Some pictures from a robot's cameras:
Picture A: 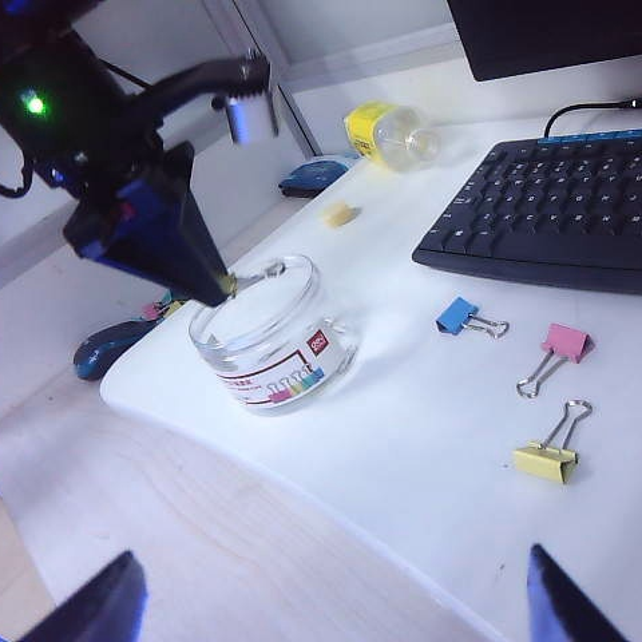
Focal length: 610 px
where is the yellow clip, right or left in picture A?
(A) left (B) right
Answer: (B)
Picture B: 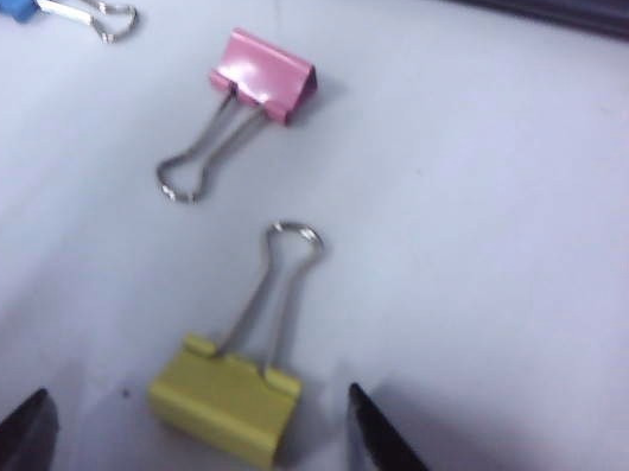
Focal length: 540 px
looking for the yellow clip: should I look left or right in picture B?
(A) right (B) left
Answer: (B)
